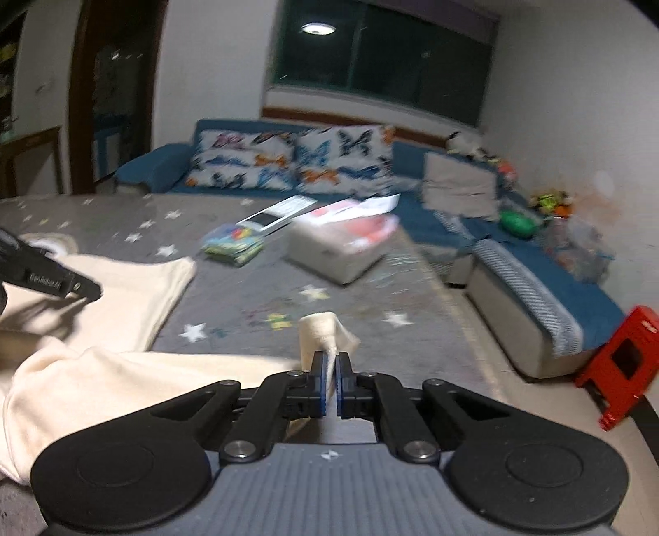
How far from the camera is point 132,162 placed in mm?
1176

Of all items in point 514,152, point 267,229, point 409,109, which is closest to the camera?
point 267,229

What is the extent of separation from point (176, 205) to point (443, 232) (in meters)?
1.377

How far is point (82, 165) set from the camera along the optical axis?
5.951ft

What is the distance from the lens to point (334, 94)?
2133 mm

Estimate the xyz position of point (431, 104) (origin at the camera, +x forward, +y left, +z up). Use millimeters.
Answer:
(2440, -971, 1724)

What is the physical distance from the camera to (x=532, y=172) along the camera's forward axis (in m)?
1.888

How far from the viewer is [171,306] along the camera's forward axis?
9.78 inches

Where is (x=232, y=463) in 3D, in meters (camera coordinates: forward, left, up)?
(0.051, 0.019, -0.035)

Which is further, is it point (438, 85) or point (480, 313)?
point (438, 85)

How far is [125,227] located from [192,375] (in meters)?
0.333

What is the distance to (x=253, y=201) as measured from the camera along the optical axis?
52.8 cm

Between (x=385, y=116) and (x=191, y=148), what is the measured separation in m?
1.571

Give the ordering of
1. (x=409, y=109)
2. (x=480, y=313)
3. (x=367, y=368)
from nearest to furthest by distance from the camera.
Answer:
(x=367, y=368) → (x=480, y=313) → (x=409, y=109)

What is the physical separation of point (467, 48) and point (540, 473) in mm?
3375

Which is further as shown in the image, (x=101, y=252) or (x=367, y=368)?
(x=101, y=252)

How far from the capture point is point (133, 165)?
1.165 m

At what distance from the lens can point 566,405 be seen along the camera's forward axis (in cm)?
101.8

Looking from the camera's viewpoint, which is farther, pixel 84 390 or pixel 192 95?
pixel 192 95

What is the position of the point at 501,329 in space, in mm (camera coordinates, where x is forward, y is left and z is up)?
(1306, -833, -213)

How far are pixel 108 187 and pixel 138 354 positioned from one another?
3.151 m

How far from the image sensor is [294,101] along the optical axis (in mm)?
2093

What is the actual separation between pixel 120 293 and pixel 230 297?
0.377ft
